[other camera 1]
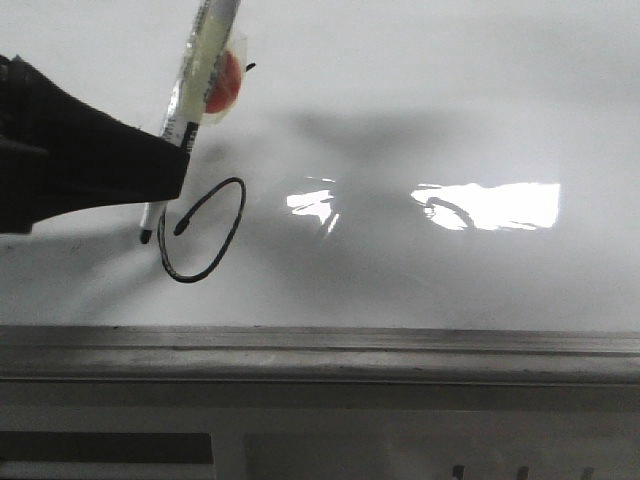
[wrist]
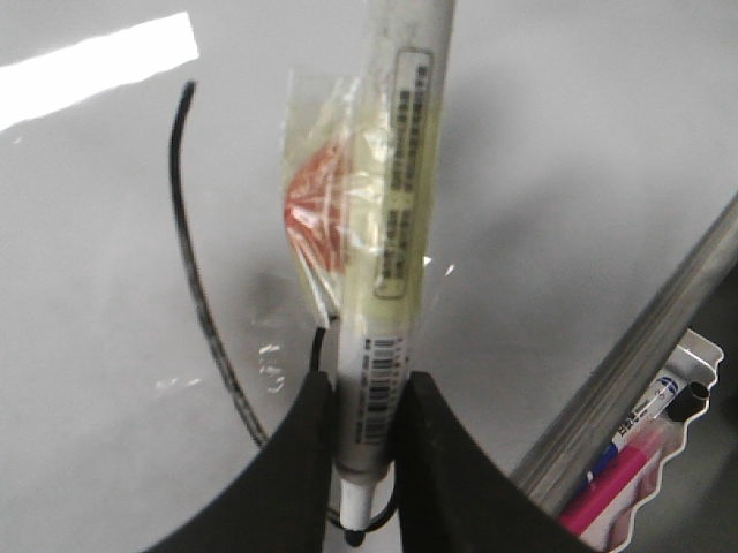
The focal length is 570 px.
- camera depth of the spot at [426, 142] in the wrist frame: 94 mm
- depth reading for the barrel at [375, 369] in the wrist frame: 106 mm
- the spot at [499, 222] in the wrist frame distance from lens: 197 mm
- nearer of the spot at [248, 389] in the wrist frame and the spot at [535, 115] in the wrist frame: The spot at [248, 389] in the wrist frame
